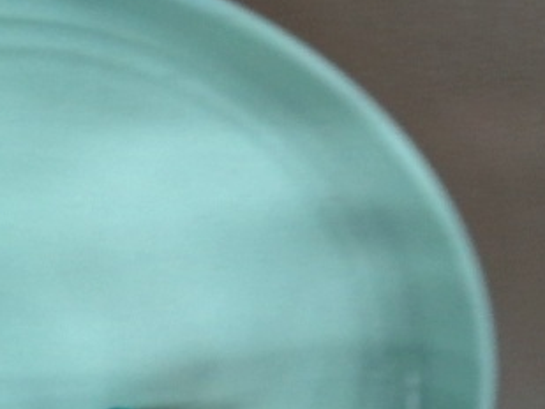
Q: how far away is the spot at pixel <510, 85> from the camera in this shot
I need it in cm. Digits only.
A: 14.7
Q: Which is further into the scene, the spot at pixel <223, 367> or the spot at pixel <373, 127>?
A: spot at pixel <223, 367>
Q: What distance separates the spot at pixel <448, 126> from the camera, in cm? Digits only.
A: 14.9
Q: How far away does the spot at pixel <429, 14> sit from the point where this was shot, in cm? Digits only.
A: 14.0
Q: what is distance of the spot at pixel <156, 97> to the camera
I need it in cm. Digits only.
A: 13.3
